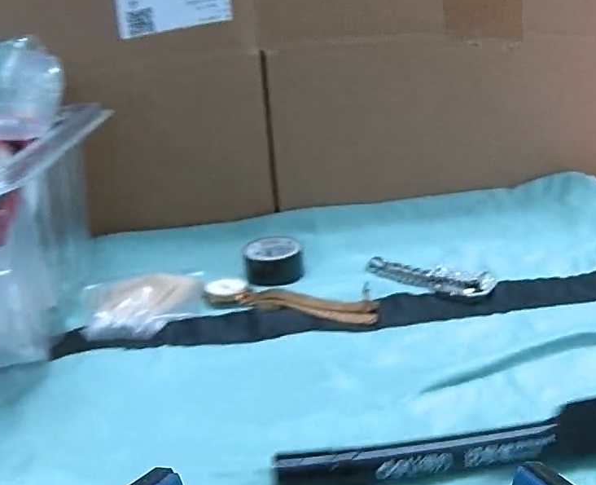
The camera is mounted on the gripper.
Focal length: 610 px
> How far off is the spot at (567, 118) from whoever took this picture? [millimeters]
492 mm
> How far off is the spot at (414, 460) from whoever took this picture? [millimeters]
210 mm
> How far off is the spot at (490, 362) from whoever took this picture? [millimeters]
282 mm
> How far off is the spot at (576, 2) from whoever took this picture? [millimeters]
450 mm
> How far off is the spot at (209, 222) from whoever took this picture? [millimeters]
481 mm
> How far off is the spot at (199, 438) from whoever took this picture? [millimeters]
248 mm
